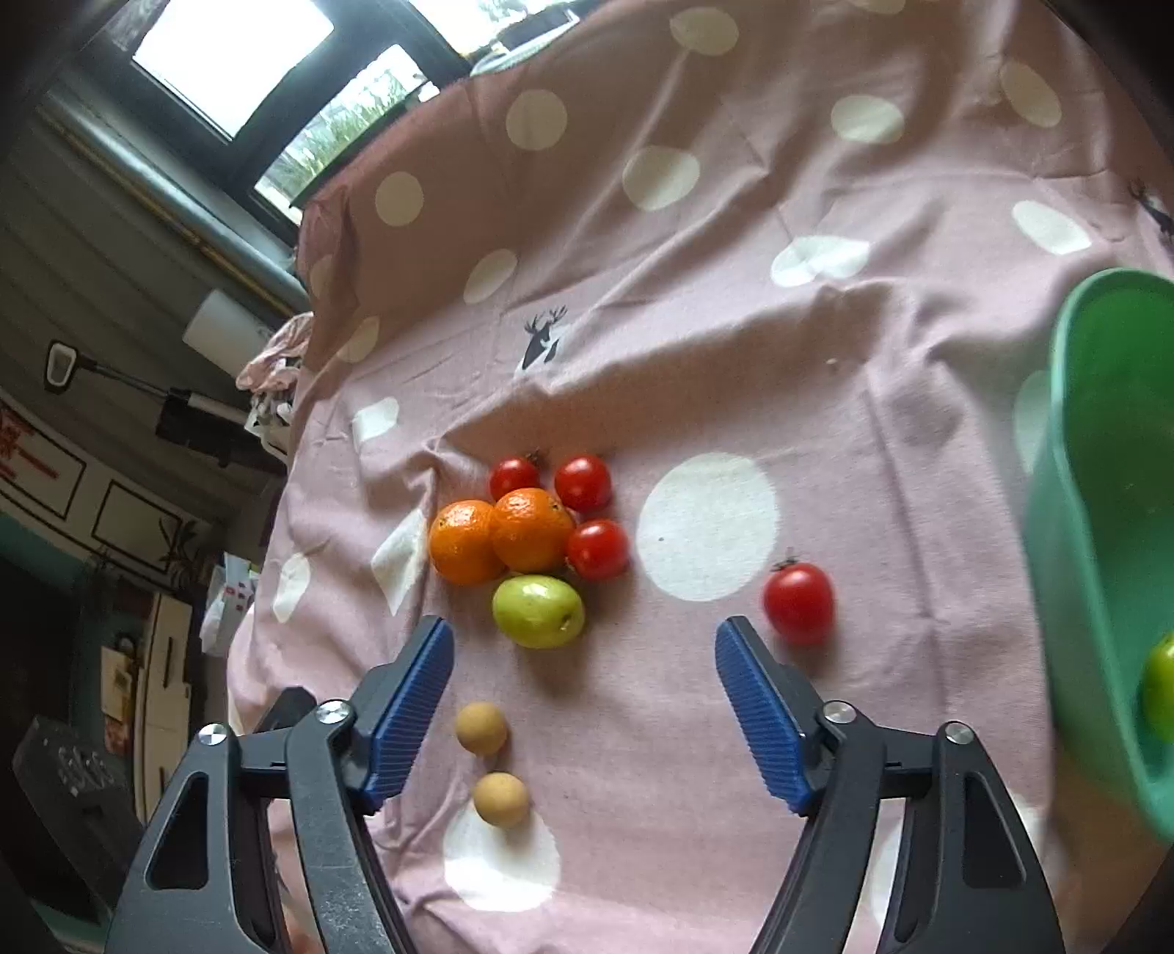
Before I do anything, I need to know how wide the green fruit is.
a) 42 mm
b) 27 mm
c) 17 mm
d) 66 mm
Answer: a) 42 mm
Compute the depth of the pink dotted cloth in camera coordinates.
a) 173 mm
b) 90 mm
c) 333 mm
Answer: a) 173 mm
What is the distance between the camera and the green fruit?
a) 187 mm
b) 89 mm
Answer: a) 187 mm
